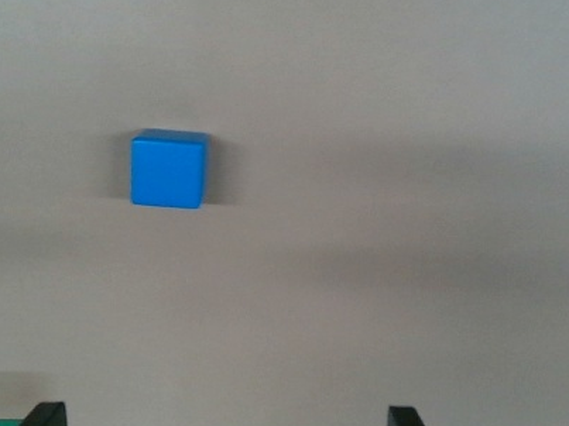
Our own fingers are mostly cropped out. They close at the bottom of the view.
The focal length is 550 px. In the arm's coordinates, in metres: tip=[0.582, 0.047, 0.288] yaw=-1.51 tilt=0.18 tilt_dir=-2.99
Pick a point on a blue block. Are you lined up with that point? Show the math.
Blue block: pixel (167, 158)
Where the gripper would land: (245, 187)
Error right in the picture ≈ -0.055 m
Error up in the picture ≈ 0.034 m
Picture right, in the arm's axes = (cos(yaw), sin(yaw)) = (cos(-1.51), sin(-1.51)) = (0.061, -0.998)
Picture up, in the arm's axes = (-sin(yaw), cos(yaw)) = (0.998, 0.061)
Move = error right · picture right + error up · picture up = -0.055 · (0.061, -0.998) + 0.034 · (0.998, 0.061) = (0.031, 0.057) m
Goal = tip + move = (0.582, 0.047) + (0.031, 0.057) = (0.613, 0.104) m
Length of the move = √(0.031² + 0.057²) = 0.065 m
Lined up (within 0.02 m)? 0.065 ≥ 0.02, so no
